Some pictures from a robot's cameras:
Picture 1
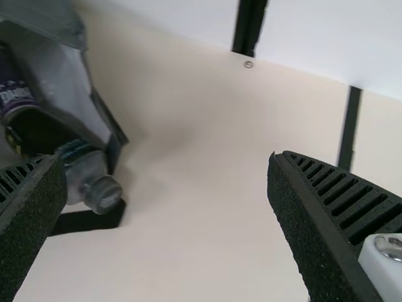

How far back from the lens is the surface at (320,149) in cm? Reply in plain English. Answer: 41.3 cm from the camera.
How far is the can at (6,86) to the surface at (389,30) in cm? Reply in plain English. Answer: About 49.9 cm.
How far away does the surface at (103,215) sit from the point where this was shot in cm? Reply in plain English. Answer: The camera is 35.6 cm from the surface at (103,215).
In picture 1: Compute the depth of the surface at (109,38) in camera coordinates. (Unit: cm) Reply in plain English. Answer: 50.0 cm or so.
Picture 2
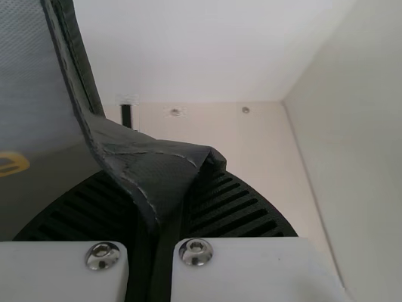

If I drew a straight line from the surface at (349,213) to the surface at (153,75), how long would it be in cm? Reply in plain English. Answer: They're about 37.0 cm apart.
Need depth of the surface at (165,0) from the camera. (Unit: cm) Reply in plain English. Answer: Maybe 36.2 cm.
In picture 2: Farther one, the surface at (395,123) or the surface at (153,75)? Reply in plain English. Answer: It would be the surface at (153,75).
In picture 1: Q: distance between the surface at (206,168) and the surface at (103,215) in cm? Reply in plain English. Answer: Best guess: 14.2 cm.
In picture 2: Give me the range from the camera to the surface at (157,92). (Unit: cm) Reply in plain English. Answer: Around 52.8 cm.
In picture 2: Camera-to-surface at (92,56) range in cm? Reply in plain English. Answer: The depth is 42.5 cm.
